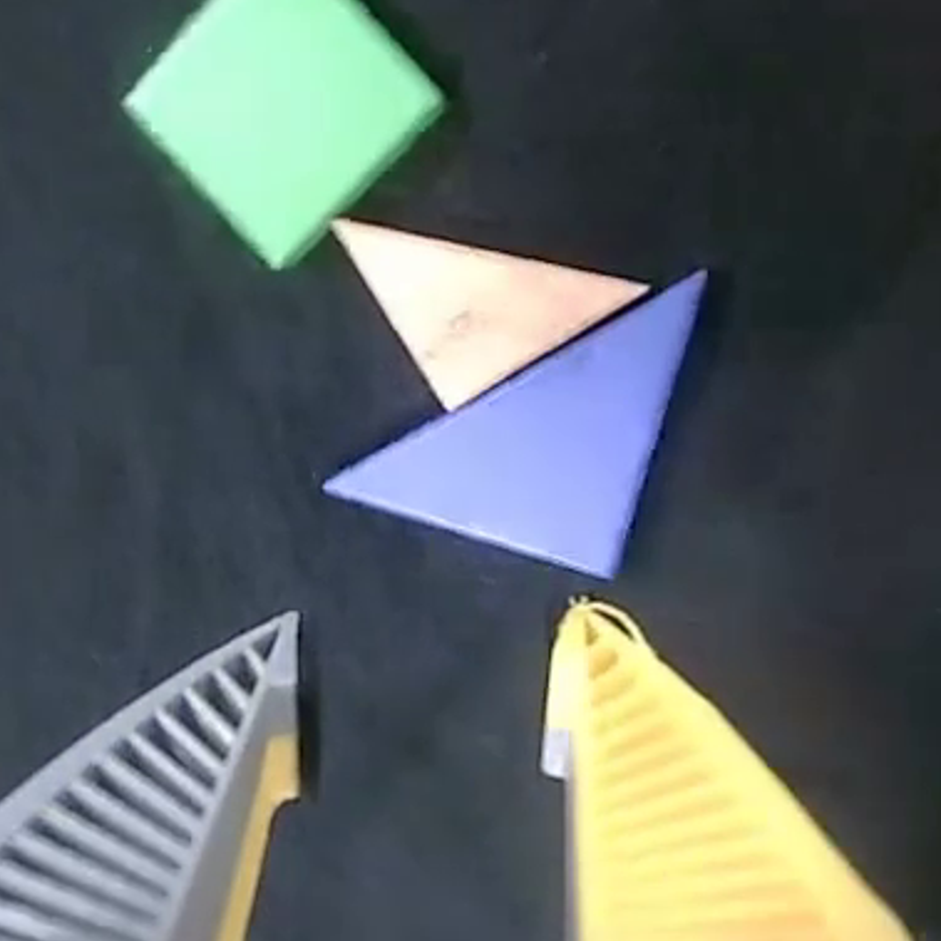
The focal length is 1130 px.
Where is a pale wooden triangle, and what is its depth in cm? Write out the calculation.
Location: (470, 306)
Edges: (459, 404), (493, 251)
Apparent size = sqrt((493 - 459)**2 + (404 - 251)**2) = 157 px
True size ~ 2.3 cm
Depth = focal length * true size / apparent size = 1130 * 2.3 / 157 = 16.6 cm
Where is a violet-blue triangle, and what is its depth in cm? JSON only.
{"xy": [552, 448], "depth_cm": 16.8}
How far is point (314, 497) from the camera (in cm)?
18.3
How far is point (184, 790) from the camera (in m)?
0.10
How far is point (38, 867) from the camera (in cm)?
9.2
